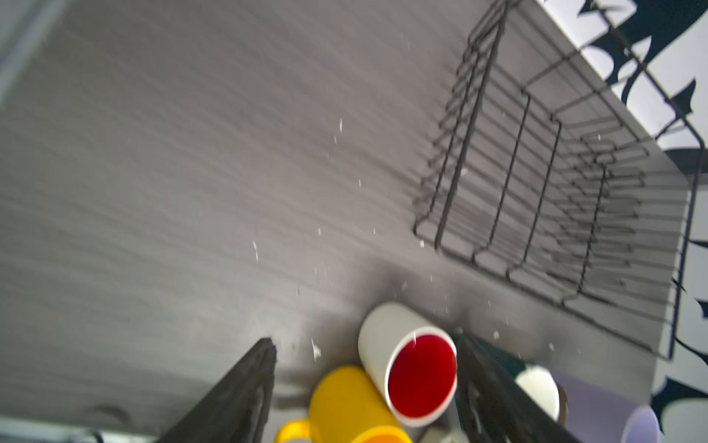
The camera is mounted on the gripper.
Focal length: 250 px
The point at [437, 62] has a depth from the camera of 0.343 meters.
Measured from the camera, the point at [92, 185] is 0.214 meters away.
The point at [309, 157] appears at a camera distance of 0.280 meters.
In this photo, of the point at [405, 233] and the point at [183, 207], the more distant one is the point at [405, 233].
The point at [146, 113] is at a depth of 0.228 meters.
The 3D distance between the point at [146, 113] and the point at [309, 157] comes to 0.151 meters.
Measured point to point, the point at [74, 196] and the point at [92, 185] are 0.015 meters apart.
